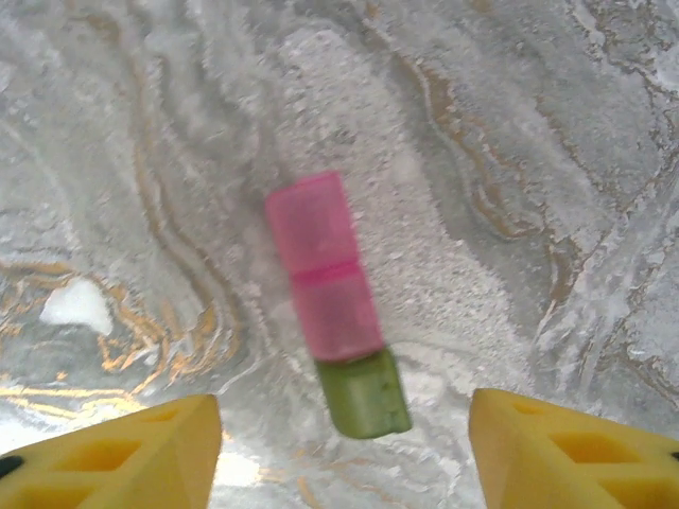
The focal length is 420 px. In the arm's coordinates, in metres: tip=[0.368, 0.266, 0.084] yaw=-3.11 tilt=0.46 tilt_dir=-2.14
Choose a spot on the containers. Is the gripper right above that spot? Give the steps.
Containers: at (324, 281)
Spot straight below the gripper: (301, 346)
Gap right in the picture: about 0.008 m
Gap up in the picture: about 0.023 m
Picture right, in the arm's axes = (cos(yaw), sin(yaw)) = (cos(-3.11), sin(-3.11)) = (-1.000, -0.032)
Picture up, in the arm's axes = (-sin(yaw), cos(yaw)) = (0.032, -1.000)
Move = gap right * picture right + gap up * picture up = 0.008 * (-1.000, -0.032) + 0.023 * (0.032, -1.000) = (-0.007, -0.023) m
Target = tip + move = (0.368, 0.266) + (-0.007, -0.023) = (0.361, 0.243) m
Distance to move = sqrt((-0.007)^2 + (-0.023)^2) = 0.024 m
Lined up (within 0.02 m)? 0.024 >= 0.02, so no
